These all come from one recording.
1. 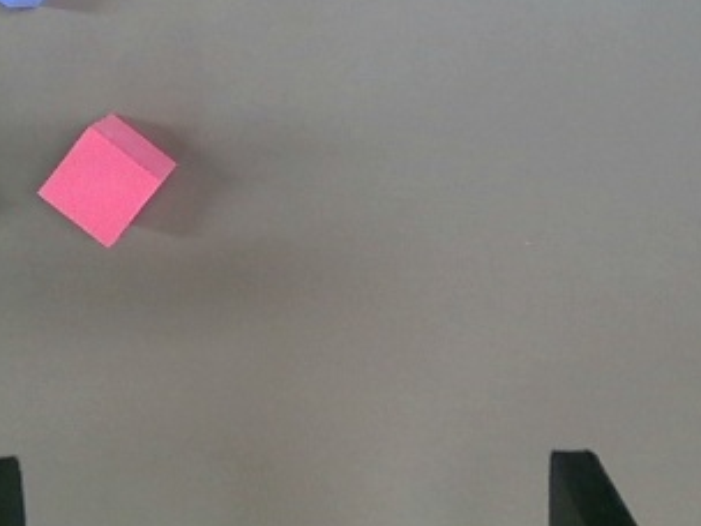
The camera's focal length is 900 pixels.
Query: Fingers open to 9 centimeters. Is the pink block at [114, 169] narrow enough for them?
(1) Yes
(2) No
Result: 1
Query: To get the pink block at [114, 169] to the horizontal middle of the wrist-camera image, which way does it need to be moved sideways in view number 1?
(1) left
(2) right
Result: 2
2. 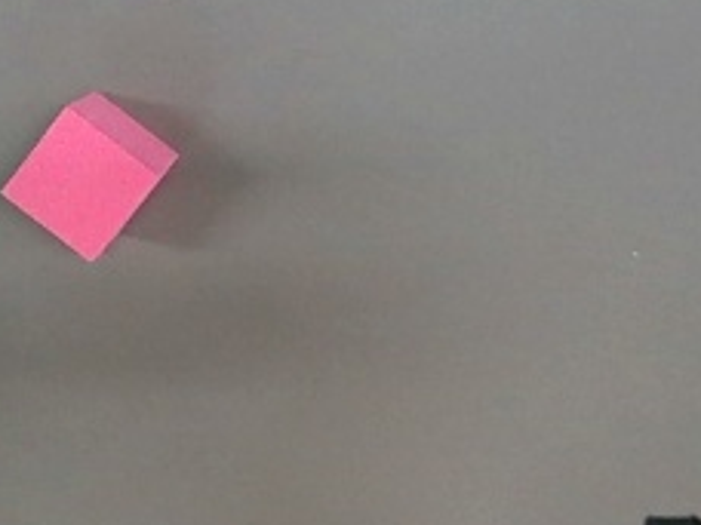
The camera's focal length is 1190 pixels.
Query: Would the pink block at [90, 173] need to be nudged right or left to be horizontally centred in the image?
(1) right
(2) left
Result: 1
